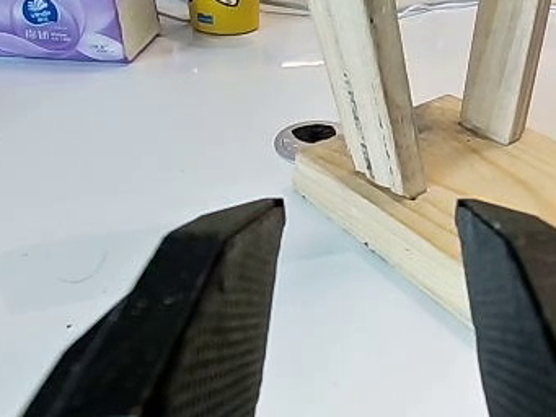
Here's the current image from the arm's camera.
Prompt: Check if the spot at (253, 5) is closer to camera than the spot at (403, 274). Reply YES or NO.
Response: NO.

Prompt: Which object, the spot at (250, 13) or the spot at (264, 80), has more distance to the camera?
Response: The spot at (250, 13) lies farther out.

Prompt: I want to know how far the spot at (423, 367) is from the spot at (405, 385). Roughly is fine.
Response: Around 0.01 m, point to point.

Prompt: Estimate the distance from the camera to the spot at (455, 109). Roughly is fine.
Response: I'd say 0.30 m.

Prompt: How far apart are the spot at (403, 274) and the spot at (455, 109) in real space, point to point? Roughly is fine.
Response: About 0.14 m, straight-line.

